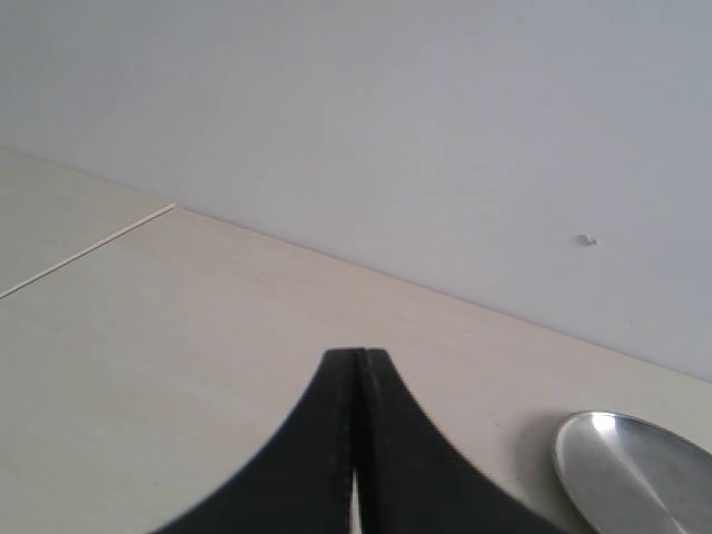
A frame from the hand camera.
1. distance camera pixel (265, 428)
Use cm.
41.4cm.
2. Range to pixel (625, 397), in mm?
593mm.
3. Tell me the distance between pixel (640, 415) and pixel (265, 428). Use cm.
39.4cm.
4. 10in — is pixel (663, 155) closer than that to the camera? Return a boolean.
False
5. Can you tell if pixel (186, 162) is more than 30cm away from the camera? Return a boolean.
True
